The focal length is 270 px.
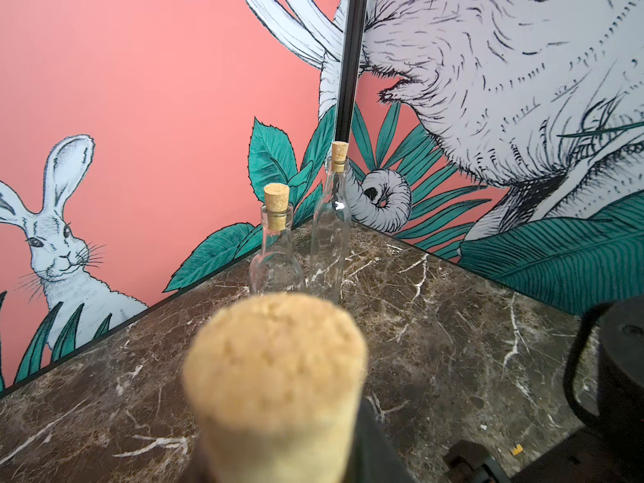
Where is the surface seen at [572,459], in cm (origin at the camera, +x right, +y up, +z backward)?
(13.5, -11.1, -16.6)

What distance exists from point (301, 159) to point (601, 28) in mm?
551

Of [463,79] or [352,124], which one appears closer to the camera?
[463,79]

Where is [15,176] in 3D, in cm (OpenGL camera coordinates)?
(-36.3, 7.2, -28.1)

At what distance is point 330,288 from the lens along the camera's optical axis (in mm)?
454

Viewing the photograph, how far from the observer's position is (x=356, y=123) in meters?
0.755

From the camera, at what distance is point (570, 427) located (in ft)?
1.277

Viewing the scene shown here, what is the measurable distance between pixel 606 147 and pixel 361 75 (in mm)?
490

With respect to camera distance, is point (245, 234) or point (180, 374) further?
point (245, 234)

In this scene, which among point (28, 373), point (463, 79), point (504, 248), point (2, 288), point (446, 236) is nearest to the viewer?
point (2, 288)

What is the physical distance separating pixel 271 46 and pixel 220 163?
0.775 feet

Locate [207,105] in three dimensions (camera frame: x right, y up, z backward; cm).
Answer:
(-20.0, 22.2, -44.6)

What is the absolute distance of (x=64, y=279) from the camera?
1.167 ft

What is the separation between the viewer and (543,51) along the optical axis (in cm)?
50.1

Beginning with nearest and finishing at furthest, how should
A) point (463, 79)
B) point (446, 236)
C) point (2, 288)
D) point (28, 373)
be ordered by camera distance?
point (2, 288)
point (28, 373)
point (463, 79)
point (446, 236)

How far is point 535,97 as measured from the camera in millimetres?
529

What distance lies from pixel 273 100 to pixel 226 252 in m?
0.329

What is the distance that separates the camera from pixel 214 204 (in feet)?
1.733

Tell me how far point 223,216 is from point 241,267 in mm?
109

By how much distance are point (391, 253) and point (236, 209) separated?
373mm

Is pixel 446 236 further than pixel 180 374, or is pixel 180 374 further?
pixel 446 236

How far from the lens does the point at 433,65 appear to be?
23.63 inches

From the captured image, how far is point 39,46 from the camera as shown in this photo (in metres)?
0.263
